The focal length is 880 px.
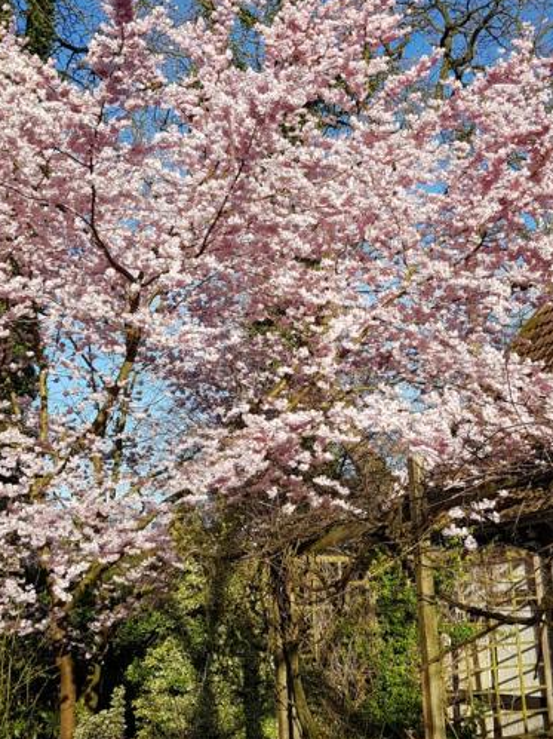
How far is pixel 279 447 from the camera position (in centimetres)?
717

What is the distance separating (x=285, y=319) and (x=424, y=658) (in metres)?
4.50

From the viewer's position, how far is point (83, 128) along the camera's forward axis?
6.10m

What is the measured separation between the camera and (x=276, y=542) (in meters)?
4.91

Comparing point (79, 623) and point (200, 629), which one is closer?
point (200, 629)

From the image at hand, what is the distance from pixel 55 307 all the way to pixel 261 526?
97.5 inches

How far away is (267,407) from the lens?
24.2 feet

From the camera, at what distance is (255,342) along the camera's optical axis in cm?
824

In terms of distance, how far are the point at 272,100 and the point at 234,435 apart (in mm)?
2560

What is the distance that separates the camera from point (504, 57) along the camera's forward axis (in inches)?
366

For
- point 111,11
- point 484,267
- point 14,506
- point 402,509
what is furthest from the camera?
point 484,267

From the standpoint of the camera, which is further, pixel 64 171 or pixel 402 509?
pixel 64 171

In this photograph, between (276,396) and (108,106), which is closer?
(108,106)

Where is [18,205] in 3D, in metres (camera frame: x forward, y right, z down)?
(7.36, -2.14, -1.35)

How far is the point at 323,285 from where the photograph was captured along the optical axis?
7574 millimetres

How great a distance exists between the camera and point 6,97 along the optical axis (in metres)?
7.02

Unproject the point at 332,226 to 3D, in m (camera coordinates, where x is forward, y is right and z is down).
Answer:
(7.79, 0.49, -1.25)

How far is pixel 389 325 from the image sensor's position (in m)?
8.10

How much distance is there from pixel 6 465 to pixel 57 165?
7.96ft

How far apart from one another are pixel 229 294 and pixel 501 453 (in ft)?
11.7

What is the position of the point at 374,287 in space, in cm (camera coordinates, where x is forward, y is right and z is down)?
(805, 89, -74)

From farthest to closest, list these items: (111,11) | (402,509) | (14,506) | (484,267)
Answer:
1. (484,267)
2. (14,506)
3. (111,11)
4. (402,509)

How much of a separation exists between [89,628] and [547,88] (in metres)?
7.09
